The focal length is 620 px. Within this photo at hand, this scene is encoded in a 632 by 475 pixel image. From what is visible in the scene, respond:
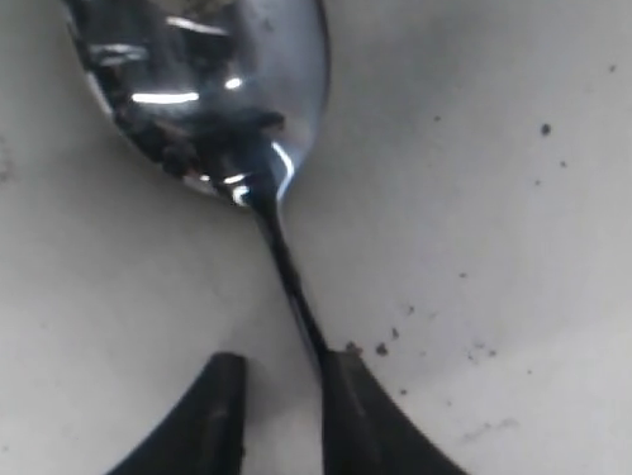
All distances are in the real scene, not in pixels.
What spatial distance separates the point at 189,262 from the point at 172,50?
0.037 metres

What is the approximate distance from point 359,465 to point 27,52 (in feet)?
0.261

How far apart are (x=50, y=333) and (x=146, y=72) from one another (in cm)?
5.0

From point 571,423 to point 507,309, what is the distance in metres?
0.032

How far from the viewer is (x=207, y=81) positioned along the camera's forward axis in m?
0.094

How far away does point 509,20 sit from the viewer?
0.104 m

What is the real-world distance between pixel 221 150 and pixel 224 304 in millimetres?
29

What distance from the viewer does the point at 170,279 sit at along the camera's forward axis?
0.360 feet

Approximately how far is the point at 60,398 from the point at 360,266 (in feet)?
0.200

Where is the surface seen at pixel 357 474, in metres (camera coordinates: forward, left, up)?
(0.093, -0.006, -0.035)

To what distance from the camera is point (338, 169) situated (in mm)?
110

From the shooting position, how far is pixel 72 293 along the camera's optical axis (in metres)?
0.108

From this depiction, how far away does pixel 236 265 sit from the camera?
11.1 cm

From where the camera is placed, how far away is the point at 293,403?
123 mm

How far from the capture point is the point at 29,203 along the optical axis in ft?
0.335

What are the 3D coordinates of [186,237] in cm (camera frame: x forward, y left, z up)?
(10.8, 2.2, 0.0)

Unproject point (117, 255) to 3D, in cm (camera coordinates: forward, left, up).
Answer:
(10.7, 3.4, -0.3)

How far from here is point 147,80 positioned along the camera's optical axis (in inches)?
3.70
